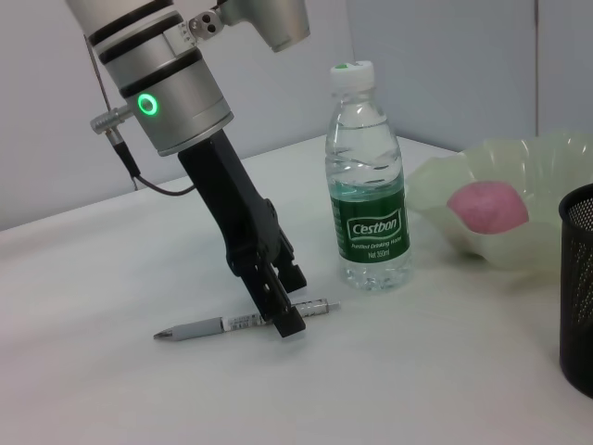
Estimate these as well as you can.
- What distance is the point at column 1, row 308 from the camera at, in cm? Tell me briefly.
- Depth: 54.5 cm.
- Checking: how far is the point at column 470, row 344 from my camera right now, in cm? Tell me briefly.
- Looks like 38.1 cm.
- Give me the depth of the point at column 483, row 72. Use cm. Tell me briefly.
- About 65.6 cm.
- Looking at this photo, would you say the point at column 468, row 69 is nearer to the camera than the point at column 130, row 342? (Y/N)
- N
- Length of the straight line joining the point at column 483, row 72 and the point at column 468, row 69, in cm? Tell me briefly.
- They're about 2.7 cm apart.
- How far does the camera sit from the point at column 238, row 386, in cm? Tell me briefly.
- It's about 38.0 cm away.
- Report the depth value at the point at column 6, row 394. Use cm. Tell me briefly.
- Estimated at 41.5 cm.
